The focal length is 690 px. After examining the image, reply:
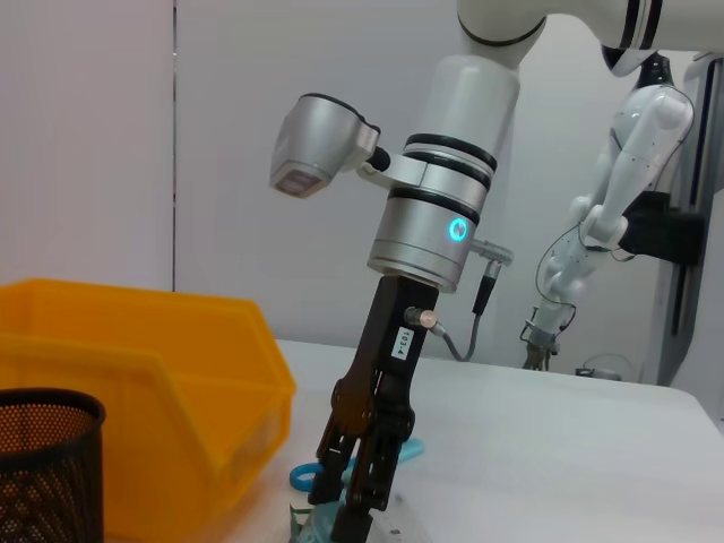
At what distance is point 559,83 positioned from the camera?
2.29 metres

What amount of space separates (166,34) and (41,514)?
0.63 metres

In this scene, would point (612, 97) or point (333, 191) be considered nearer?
point (333, 191)

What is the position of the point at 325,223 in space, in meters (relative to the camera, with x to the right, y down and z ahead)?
(-0.034, -0.061, 0.817)

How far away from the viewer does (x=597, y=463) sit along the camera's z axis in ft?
1.75

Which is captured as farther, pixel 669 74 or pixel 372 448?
pixel 669 74

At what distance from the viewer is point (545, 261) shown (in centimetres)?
207.1

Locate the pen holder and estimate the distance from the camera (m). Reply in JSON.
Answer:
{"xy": [46, 453], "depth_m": 0.286}

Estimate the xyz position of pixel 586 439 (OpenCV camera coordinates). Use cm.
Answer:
(19.3, 13.7, 57.6)

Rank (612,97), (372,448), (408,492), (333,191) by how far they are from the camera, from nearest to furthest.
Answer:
(372,448) < (408,492) < (333,191) < (612,97)

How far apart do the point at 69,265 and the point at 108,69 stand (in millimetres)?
200

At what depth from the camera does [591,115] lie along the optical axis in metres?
2.28

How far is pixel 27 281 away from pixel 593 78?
212.7 centimetres

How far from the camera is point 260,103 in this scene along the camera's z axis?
802 mm

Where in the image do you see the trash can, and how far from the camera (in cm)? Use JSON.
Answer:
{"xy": [136, 361], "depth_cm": 36.3}

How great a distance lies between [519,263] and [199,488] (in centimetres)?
216.0

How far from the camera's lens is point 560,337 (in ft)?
7.51

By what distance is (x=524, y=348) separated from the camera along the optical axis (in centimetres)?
239.8

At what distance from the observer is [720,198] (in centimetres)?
179.3
